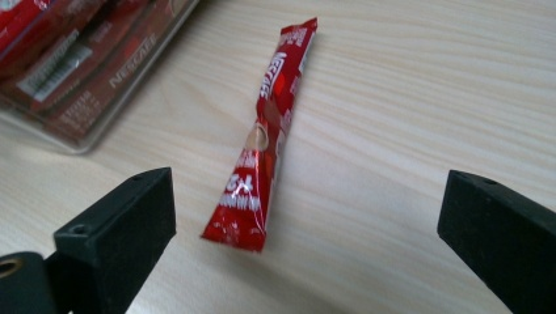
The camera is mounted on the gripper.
Estimate depth: pixel (430, 63). Answer in a sentence. The z-distance from the camera to pixel (430, 63) is 176 mm.
closest to cam between pixel (323, 85) and pixel (442, 295)? Answer in a sentence. Looking at pixel (323, 85) and pixel (442, 295), what sits nearer the lens is pixel (442, 295).
Which one is farther, camera-wise: pixel (41, 245) or pixel (123, 98)? Answer in a sentence. Between pixel (41, 245) and pixel (123, 98), the more distant from the lens is pixel (123, 98).
what depth is pixel (350, 64) at
Answer in a sentence. The distance from the camera to pixel (350, 64) is 178 mm.
Please determine how far apart pixel (442, 295) and pixel (323, 85) are. Answer in a sentence. The estimated distance from pixel (323, 85) to pixel (442, 295) is 121 mm.
What's the range from the camera to pixel (281, 287)? Answer in a sentence. In this image, the depth of pixel (281, 287) is roughly 121 mm.
Pixel (123, 98) to pixel (430, 63), how far? Answer in a sentence. Going straight from pixel (123, 98) to pixel (430, 63) covers 185 mm.
